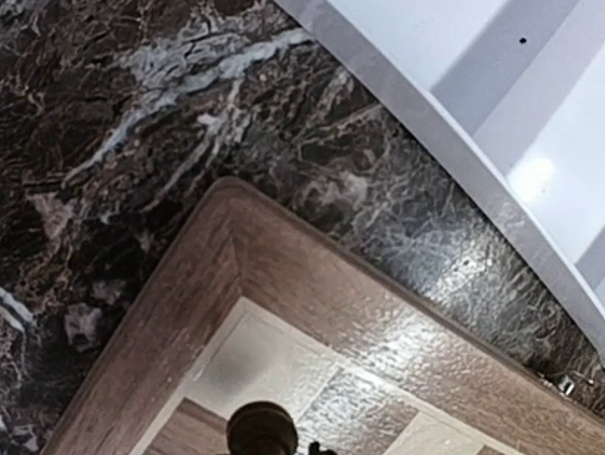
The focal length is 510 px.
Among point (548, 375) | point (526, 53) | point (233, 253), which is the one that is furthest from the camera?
point (548, 375)

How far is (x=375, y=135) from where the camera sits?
14.8cm

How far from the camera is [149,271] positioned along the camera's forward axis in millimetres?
146

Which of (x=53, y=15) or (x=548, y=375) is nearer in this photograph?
(x=53, y=15)

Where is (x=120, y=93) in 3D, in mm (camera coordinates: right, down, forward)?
(-52, -38, 134)

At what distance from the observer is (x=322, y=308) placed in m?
0.130

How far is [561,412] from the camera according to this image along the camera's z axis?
15.2cm

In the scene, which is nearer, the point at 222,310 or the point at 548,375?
the point at 222,310

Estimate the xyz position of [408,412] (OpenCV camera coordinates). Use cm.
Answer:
(3.2, 5.4, 14.1)

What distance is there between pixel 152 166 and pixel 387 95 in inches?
2.70

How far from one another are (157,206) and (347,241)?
5.8 cm

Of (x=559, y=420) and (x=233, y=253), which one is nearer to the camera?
(x=233, y=253)

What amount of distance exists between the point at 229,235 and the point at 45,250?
0.063 meters

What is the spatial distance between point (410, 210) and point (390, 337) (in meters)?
0.041

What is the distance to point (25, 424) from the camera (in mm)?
151

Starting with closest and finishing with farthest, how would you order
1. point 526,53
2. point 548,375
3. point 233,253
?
1. point 233,253
2. point 526,53
3. point 548,375

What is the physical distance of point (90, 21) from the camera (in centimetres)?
12.8

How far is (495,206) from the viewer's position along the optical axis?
0.447 feet

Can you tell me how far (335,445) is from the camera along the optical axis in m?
0.139

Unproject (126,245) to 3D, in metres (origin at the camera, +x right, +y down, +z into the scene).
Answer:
(-0.052, 0.006, 0.143)

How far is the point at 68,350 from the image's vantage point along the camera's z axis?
14.8 cm

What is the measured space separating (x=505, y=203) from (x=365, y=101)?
0.165 ft
